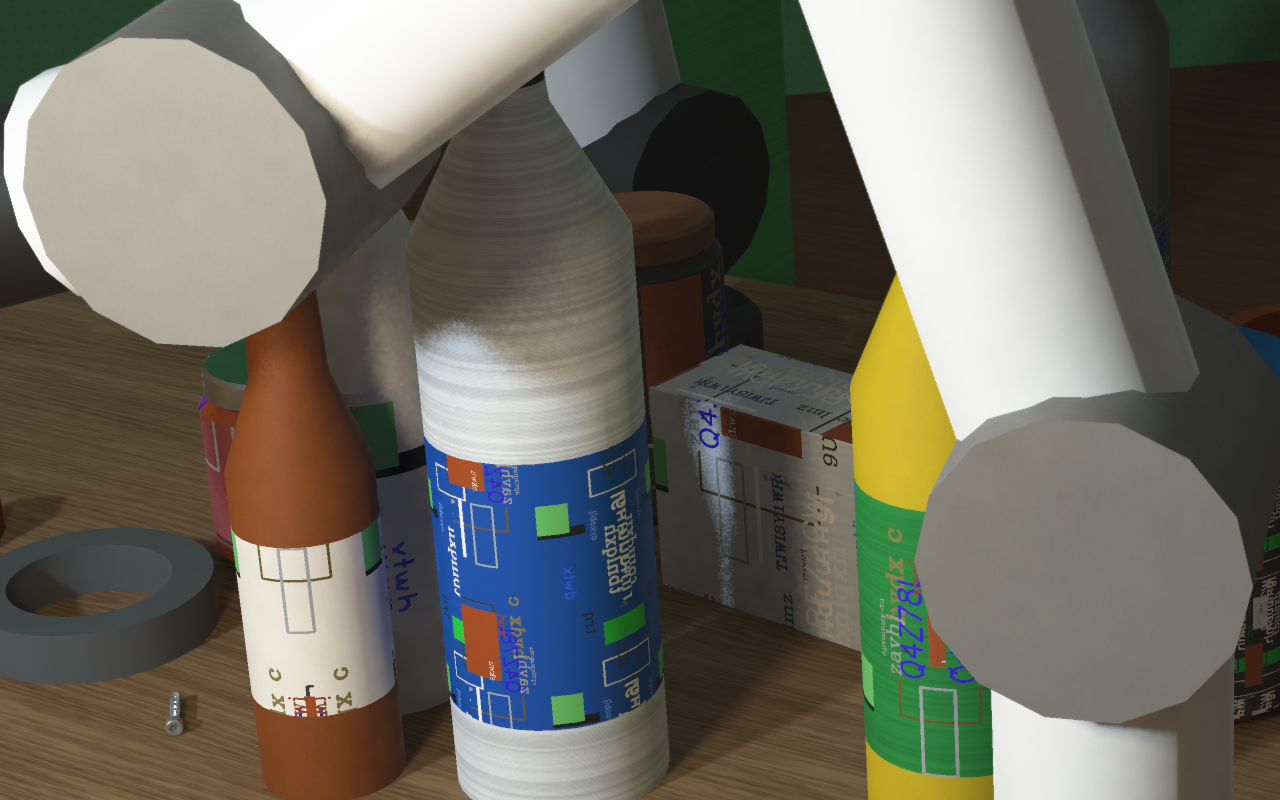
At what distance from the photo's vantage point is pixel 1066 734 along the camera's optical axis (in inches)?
41.31

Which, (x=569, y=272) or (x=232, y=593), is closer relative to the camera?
(x=569, y=272)

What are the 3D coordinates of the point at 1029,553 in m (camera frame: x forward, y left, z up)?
(1.008, -0.124, -0.049)

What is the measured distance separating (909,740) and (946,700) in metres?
0.025

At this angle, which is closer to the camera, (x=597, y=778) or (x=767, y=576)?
(x=597, y=778)

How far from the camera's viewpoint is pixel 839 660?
138.0 centimetres

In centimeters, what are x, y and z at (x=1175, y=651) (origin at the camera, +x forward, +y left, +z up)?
(100.7, -17.0, -8.0)

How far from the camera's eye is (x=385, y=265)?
1.295 meters

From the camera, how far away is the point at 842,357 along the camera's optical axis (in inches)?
67.28

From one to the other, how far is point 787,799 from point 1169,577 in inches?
12.28

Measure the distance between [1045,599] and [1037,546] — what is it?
0.74 inches

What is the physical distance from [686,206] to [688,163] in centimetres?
10.6

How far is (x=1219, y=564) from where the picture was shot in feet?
3.250

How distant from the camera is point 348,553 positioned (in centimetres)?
125.7

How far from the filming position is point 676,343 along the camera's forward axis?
148.5cm

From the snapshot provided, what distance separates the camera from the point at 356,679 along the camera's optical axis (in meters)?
1.277

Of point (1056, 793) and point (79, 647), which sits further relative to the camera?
point (79, 647)
